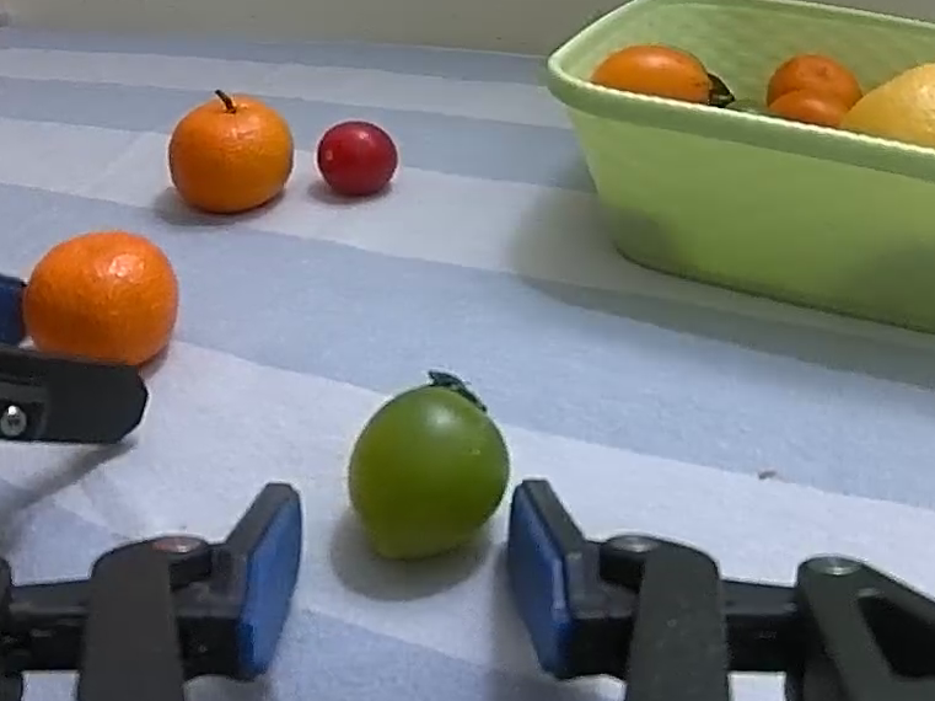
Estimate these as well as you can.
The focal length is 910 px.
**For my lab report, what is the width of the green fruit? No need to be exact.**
~28 mm

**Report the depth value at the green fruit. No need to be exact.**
~144 mm

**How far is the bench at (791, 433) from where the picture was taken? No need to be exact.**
~187 mm

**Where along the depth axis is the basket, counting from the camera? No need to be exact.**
~207 mm

